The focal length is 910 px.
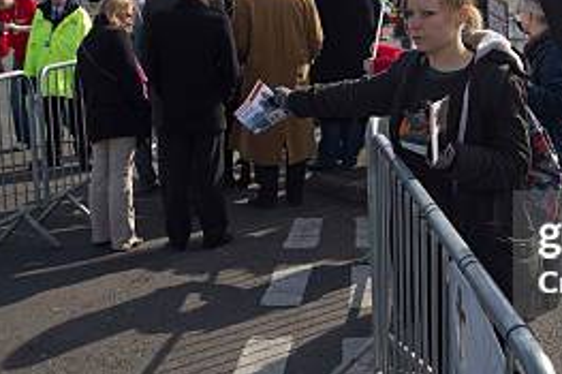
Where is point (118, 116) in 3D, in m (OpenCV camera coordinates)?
(-1.14, -0.51, 6.68)

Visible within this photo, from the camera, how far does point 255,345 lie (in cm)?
510

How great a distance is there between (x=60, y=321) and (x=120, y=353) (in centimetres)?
68

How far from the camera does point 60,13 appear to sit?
9.33 meters

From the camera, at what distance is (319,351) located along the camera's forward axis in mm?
4972

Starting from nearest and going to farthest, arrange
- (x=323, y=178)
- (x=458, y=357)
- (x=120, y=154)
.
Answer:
(x=458, y=357) < (x=120, y=154) < (x=323, y=178)

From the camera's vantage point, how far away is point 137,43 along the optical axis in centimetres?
945

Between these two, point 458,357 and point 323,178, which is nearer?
point 458,357

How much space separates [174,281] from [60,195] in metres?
1.95

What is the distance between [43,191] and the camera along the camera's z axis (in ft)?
25.3

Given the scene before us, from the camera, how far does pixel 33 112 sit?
736 cm

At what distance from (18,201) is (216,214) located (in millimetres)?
1973

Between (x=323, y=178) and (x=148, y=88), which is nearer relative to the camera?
(x=148, y=88)

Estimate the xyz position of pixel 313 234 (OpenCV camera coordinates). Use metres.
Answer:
(0.25, 0.36, 7.11)

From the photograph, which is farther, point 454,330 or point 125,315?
point 125,315

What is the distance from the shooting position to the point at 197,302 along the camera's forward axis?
5.79 m

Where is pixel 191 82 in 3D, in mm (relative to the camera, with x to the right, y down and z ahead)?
(-631, -751, 6595)

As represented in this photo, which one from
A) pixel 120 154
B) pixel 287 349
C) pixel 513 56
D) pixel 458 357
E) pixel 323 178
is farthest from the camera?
pixel 323 178

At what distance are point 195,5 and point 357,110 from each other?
2997mm

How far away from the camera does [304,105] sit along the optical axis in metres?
4.09

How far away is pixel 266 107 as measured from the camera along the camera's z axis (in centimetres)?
415

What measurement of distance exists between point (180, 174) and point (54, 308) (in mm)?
1395

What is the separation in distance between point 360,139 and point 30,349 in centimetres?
448
